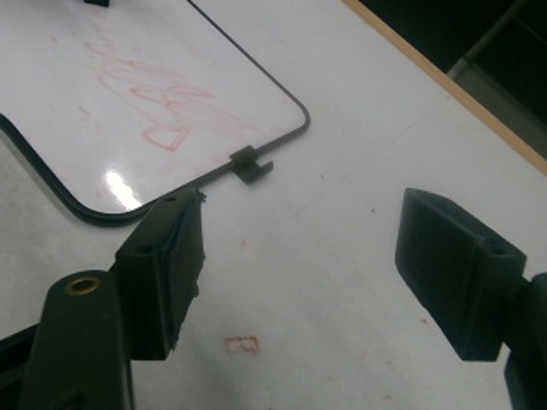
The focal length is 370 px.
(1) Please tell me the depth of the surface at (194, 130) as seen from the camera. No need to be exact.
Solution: The surface at (194, 130) sits about 20 centimetres away.
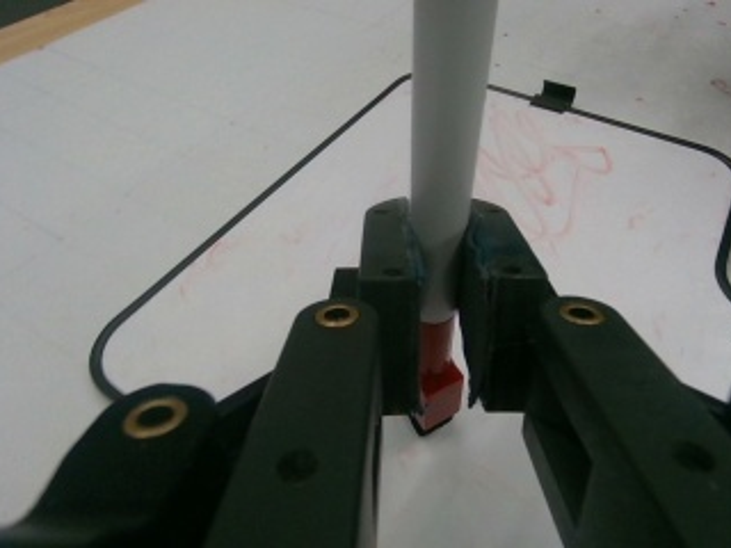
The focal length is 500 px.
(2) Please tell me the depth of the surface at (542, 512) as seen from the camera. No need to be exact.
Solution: The surface at (542, 512) sits about 12 centimetres away.
